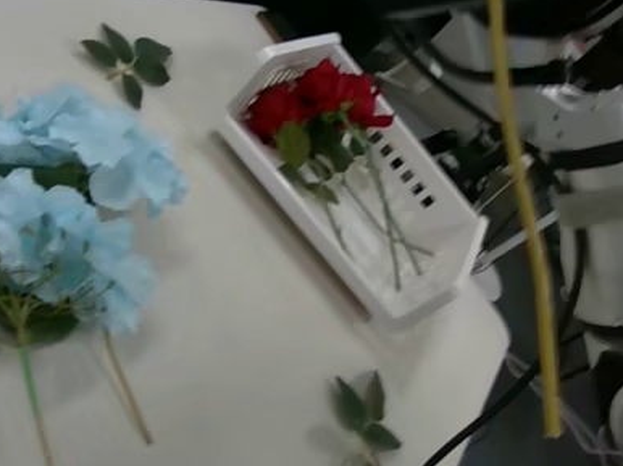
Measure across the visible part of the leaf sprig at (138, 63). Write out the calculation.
Actual size ≈ 9.3 cm
Edges: (104, 24), (158, 86)
Size in pixels = sqrt((158 - 104)^2 + (86 - 24)^2) = 82 px
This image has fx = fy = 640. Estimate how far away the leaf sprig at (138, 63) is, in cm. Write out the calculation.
Depth = focal length * actual size / size in pixels = 640 * 9.3 / 82 = 72.6 cm
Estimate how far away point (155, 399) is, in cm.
50.3
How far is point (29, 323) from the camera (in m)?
0.450
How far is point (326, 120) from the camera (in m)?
0.830
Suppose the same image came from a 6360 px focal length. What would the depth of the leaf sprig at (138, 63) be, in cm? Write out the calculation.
Depth = focal length * actual size / size in pixels = 6360 * 9.3 / 82 = 721.3 cm
